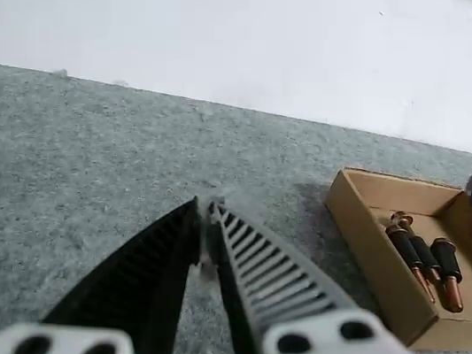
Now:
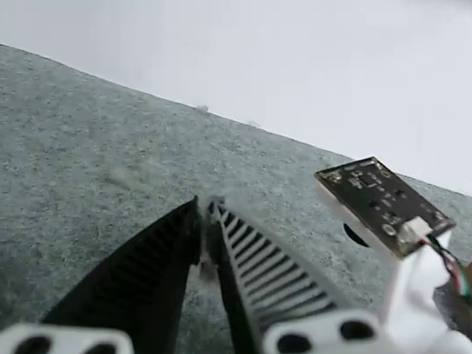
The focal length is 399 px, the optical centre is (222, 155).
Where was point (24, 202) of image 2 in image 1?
out of view
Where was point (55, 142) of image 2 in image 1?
out of view
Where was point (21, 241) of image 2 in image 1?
out of view
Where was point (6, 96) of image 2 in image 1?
out of view
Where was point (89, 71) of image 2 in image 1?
out of view
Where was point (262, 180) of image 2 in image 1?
[133, 139]
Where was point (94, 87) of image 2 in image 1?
out of view
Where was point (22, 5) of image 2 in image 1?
out of view
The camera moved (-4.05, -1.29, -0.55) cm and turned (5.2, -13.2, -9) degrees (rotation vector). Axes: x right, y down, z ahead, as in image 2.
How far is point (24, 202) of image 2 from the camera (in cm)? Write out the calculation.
Same point in image 1: out of view, so can't triangulate
Estimated depth ≈ 33.2 cm
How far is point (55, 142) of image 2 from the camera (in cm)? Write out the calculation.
Same point in image 1: out of view, so can't triangulate
Estimated depth ≈ 40.7 cm
